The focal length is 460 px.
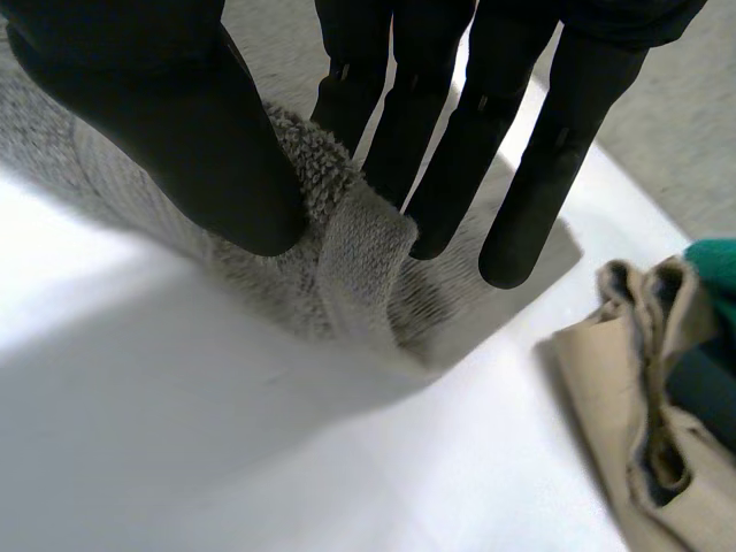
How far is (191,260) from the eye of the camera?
157 millimetres

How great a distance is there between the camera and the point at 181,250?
155 millimetres

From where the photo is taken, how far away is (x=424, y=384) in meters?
0.179

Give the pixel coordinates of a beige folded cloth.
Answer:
(644, 392)
